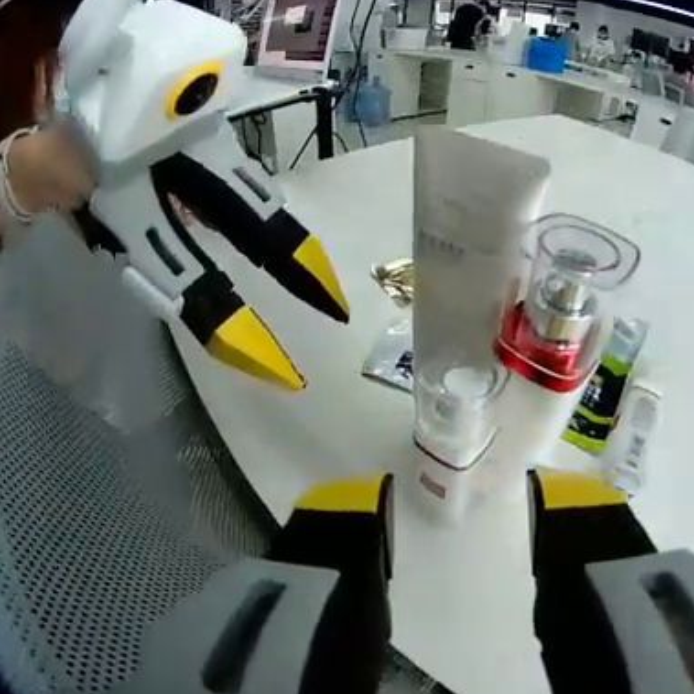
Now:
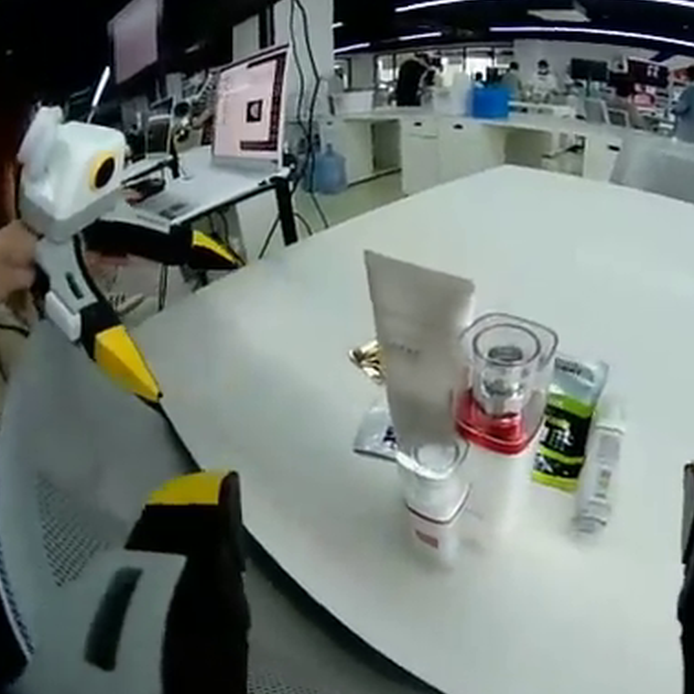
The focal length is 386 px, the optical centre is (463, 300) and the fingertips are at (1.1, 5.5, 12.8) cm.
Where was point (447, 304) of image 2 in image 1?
[510, 193]
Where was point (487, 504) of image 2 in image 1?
[513, 453]
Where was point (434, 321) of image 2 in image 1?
[490, 214]
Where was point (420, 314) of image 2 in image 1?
[474, 203]
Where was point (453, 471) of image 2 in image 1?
[485, 403]
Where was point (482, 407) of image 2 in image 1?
[533, 327]
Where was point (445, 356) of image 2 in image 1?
[494, 262]
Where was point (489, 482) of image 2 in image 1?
[521, 427]
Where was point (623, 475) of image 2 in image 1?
[652, 446]
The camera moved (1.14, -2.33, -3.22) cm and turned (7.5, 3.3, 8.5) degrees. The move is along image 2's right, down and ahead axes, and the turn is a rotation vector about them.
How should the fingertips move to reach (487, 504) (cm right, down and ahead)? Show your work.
In image 1: (513, 453)
Lens distortion: significant, but it mostly cancels in the depth
Without the rotation = (513, 453) rotated by (-7.5, -3.3, -8.5) degrees = (520, 505)
Shift in x = 520 − 487 = 33 px
Pixels from centre = 520 − 463 = 57 px
Depth = (focal length × move right − pixels from centre × move ahead) ÷ shift = (386 × 1.14 − 57 × (-3.22)) ÷ 33 = (440.04 − (-183.54)) ÷ 33 = 623.58 ÷ 33 = 18.9 cm
Right of the camera ≈ 1.3 cm
Down from the camera ≈ 11.1 cm
From the fingertips = (right, down, depth) − fingertips = (1.3, 11.1, 18.9) − (1.1, 5.5, 12.8) = (0.2, 5.6, 6.1) cm
Would closing now pinch that exact spot? no
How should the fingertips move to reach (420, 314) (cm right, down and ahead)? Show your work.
In image 1: (474, 203)
Lens distortion: small
Without the rotation = (474, 203) rotated by (-7.5, -3.3, -8.5) degrees = (441, 256)
Shift in y = 256 − 314 = -58 px
Pixels from centre = 256 − 300 = -44 px
Depth = (focal length × move down − pixels from centre × move ahead) ÷ shift = (386 × (-2.33) − (-44) × (-3.22)) ÷ (-58) = (-899.38 − 141.68) ÷ (-58) = -1041.06 ÷ (-58) = 17.9 cm
Right of the camera = (x − centre x) × depth ÷ focal length = (420 − 463) × 17.9 ÷ 386 = -2.0 cm
Down from the camera = (y − centre y) × depth ÷ focal length = (314 − 300) × 17.9 ÷ 386 = 0.6 cm
From the fingertips = (right, down, depth) − fingertips = (-2.0, 0.6, 17.9) − (1.1, 5.5, 12.8) = (-3.1, -4.9, 5.1) cm
Would closing now pinch that exact spot? no
